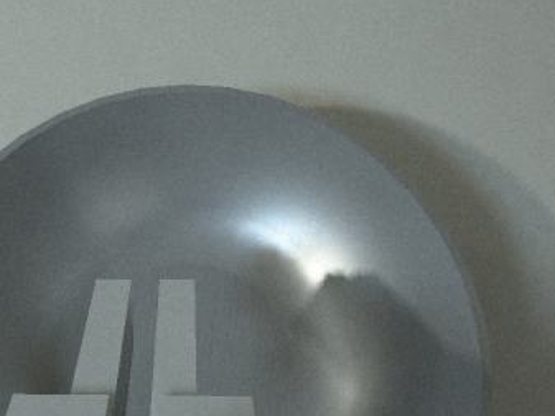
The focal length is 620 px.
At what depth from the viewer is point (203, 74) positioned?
276 millimetres

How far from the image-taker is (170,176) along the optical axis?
9.03 inches

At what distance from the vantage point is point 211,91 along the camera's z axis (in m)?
0.21

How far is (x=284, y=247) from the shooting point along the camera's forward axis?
23.4cm

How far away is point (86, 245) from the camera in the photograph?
0.729 feet

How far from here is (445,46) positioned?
0.980 ft

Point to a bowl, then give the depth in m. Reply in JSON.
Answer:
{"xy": [277, 313], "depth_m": 0.229}

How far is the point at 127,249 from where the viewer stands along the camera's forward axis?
0.23 meters
